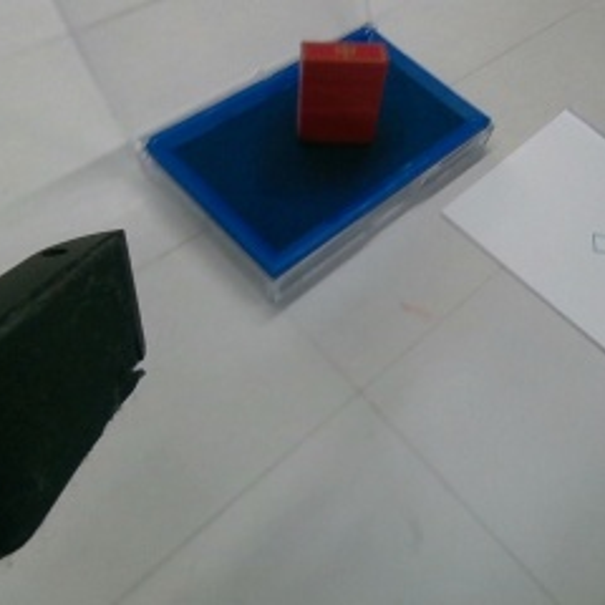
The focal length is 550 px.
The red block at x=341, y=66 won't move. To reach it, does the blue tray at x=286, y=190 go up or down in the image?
up

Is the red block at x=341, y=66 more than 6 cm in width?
no

